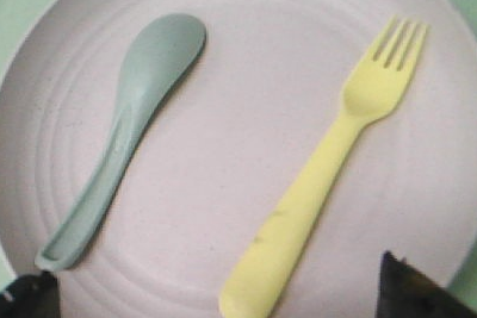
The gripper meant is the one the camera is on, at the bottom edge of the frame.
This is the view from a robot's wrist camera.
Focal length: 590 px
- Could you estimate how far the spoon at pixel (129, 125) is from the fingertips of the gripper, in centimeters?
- 17.9 centimeters
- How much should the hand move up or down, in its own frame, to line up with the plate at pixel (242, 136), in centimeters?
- 2.0 centimeters down
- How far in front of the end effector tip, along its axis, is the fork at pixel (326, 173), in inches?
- 5.6 inches
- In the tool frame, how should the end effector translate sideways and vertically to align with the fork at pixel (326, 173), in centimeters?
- 5.0 centimeters right; 2.8 centimeters down
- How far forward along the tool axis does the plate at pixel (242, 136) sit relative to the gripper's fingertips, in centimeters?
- 16.9 centimeters
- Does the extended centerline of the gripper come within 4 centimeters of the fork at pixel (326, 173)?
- No
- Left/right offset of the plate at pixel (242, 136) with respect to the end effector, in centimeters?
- 1.5 centimeters right
